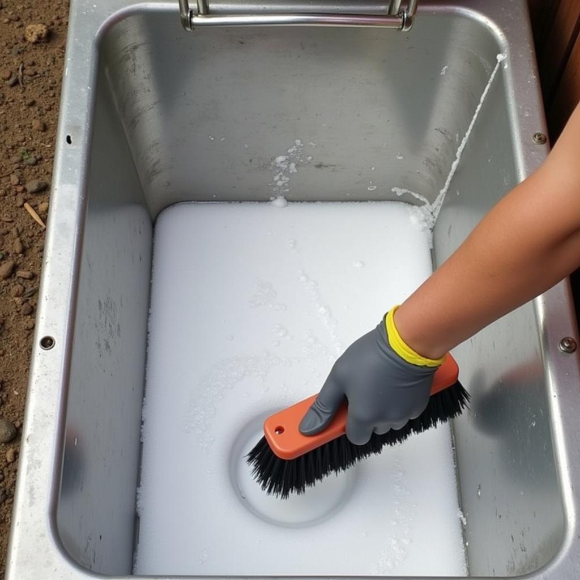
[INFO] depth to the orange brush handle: 4 feet
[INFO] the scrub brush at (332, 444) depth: 5 feet
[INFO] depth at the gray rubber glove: 4 feet
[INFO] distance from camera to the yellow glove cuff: 4 feet
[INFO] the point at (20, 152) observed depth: 6 feet
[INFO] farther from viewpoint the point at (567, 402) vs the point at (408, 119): The point at (408, 119)
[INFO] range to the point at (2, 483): 5 feet
